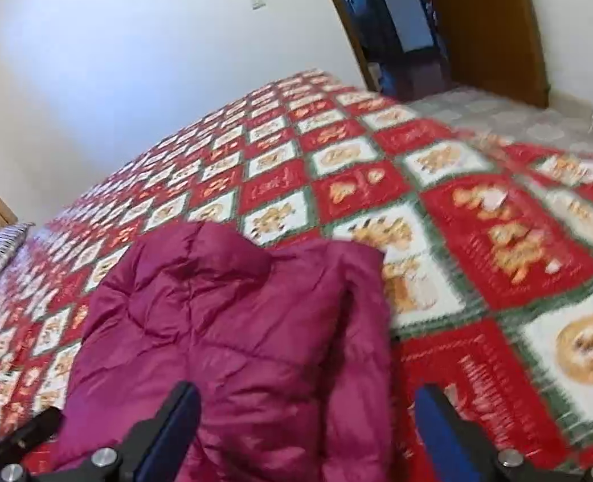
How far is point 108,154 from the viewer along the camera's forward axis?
1885 mm

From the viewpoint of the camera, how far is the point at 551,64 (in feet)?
4.166

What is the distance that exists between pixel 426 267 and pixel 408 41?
3673 mm

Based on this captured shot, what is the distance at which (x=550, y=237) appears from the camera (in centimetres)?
19.4

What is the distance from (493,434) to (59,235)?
3.665 ft

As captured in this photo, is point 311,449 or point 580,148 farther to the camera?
point 580,148

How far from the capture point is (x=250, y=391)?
13.5 centimetres

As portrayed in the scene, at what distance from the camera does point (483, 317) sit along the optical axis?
172mm

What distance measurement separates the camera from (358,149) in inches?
16.70

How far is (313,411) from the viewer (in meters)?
0.137

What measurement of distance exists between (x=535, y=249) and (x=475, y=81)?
222.6cm

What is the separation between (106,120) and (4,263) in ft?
3.338

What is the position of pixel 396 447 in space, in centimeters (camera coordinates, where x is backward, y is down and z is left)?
(-13.7, 9.4, -4.7)

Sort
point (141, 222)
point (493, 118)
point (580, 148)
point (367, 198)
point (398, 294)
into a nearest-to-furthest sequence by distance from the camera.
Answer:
point (398, 294), point (367, 198), point (141, 222), point (580, 148), point (493, 118)

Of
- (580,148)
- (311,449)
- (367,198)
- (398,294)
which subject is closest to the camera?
(311,449)

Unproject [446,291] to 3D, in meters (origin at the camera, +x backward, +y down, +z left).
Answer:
(-0.198, 0.029, -0.091)

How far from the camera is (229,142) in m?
0.713

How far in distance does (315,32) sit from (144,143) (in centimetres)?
119.1

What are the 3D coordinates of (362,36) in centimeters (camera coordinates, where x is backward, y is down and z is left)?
(-299.6, -203.0, -61.8)

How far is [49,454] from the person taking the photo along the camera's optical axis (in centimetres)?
20.3

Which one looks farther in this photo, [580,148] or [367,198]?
[580,148]

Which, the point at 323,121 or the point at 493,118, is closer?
the point at 323,121

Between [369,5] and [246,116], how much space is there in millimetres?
2953
